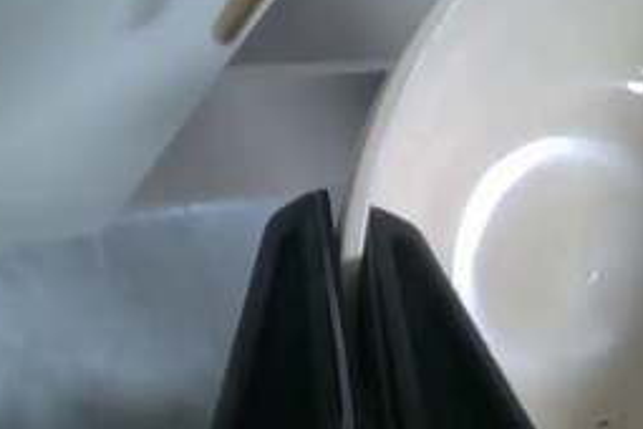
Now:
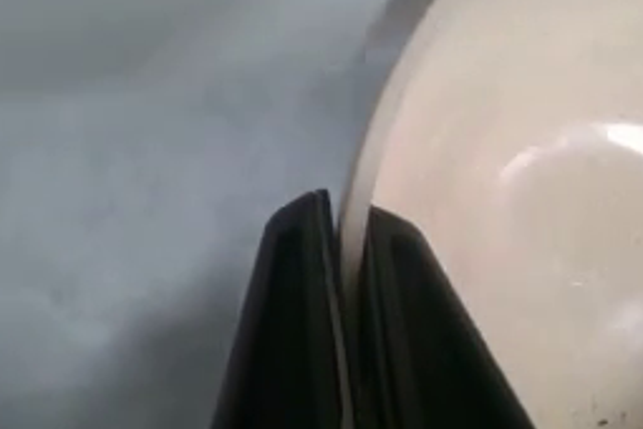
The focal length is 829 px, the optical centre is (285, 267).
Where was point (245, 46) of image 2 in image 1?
[33, 216]
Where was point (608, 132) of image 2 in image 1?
hidden
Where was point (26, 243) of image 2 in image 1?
out of view
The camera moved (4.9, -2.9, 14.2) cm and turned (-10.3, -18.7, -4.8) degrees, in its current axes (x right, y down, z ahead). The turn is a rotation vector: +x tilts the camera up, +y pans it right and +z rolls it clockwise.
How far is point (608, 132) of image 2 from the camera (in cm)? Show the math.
Same point in image 1: hidden, so can't triangulate
Depth ≈ 16.7 cm
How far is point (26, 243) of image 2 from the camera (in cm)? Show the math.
Same point in image 1: out of view, so can't triangulate
Depth ≈ 65.8 cm
